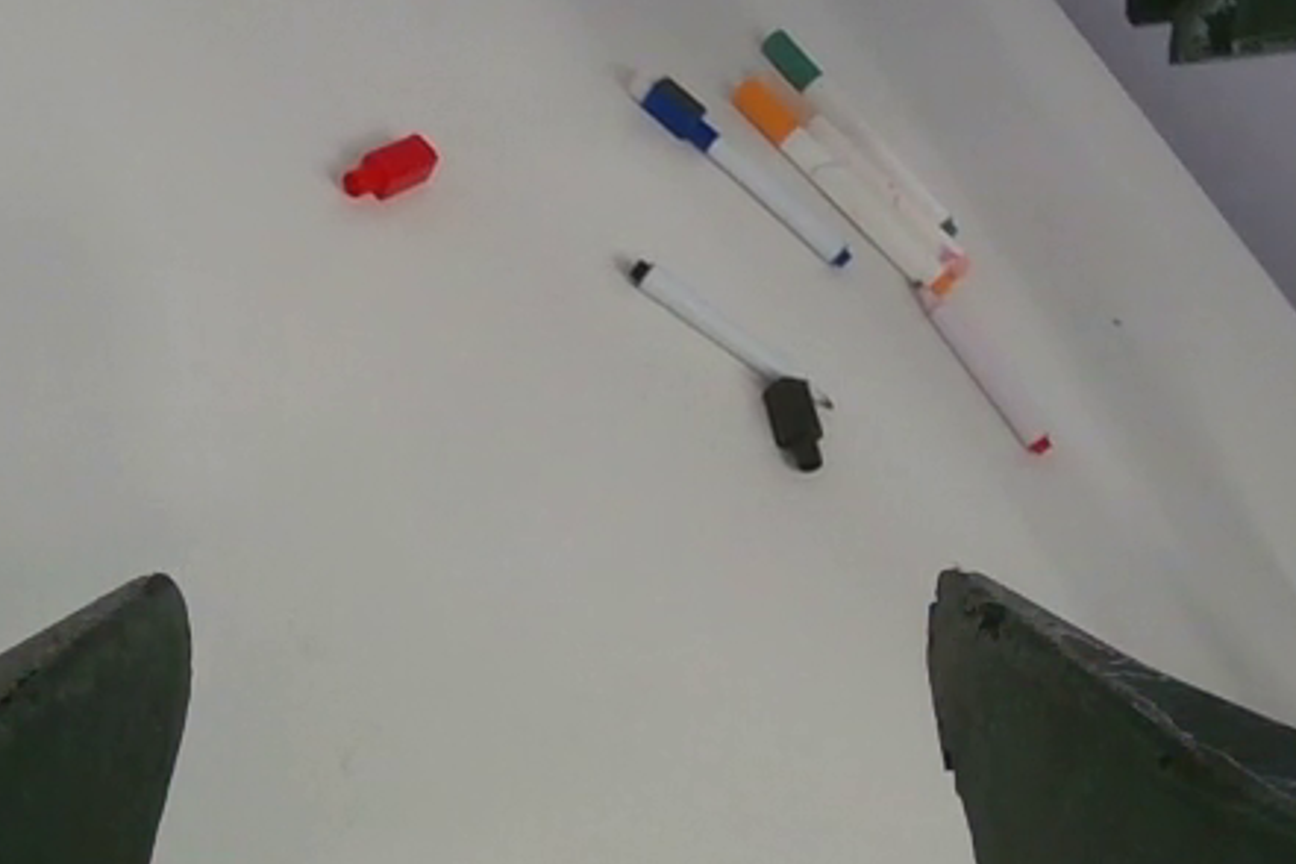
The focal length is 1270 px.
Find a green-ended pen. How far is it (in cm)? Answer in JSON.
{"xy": [786, 54], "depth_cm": 56.3}
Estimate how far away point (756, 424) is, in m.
0.43
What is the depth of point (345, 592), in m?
0.33
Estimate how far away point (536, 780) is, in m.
0.32
